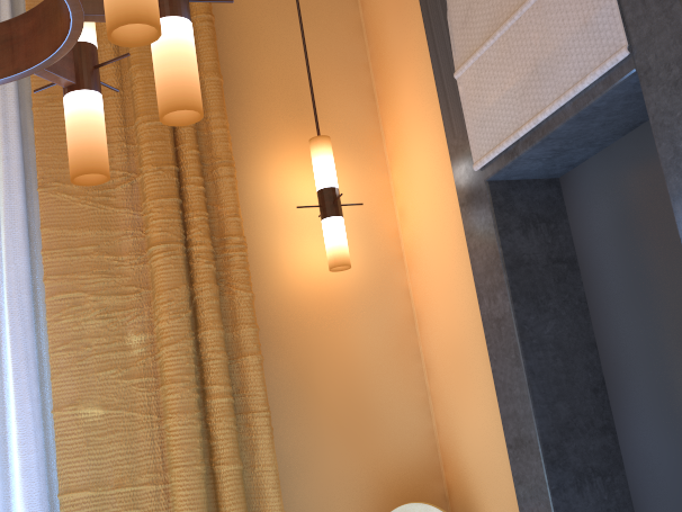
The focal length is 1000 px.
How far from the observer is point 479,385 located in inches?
143

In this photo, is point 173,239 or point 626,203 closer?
point 626,203

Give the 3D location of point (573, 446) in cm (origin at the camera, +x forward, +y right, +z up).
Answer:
(324, 74, -61)

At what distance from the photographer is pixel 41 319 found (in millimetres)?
3524

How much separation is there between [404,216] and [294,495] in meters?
1.21

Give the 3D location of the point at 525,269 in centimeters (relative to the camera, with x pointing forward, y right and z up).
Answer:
(336, 61, -4)

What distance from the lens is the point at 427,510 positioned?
3.65 m

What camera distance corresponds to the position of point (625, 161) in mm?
3170

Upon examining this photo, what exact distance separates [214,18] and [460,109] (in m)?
1.10

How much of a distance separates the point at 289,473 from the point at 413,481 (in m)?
0.50

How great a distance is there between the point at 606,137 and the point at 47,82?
2.02 metres

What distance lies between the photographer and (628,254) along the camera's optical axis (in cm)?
319

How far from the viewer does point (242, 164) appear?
4.01 metres

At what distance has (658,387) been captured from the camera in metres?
3.10

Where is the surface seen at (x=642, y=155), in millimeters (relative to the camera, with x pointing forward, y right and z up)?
(3093, 922, 308)

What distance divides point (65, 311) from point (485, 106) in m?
1.61

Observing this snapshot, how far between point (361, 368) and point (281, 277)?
1.56 ft

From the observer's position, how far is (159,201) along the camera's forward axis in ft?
11.9

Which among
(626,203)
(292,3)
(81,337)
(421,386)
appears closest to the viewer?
(626,203)

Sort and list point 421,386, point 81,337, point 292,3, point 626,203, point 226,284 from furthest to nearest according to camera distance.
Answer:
1. point 292,3
2. point 421,386
3. point 226,284
4. point 81,337
5. point 626,203

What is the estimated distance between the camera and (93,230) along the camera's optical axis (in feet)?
11.7

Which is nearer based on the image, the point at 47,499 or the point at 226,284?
the point at 47,499

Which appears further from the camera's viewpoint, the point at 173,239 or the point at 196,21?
the point at 196,21
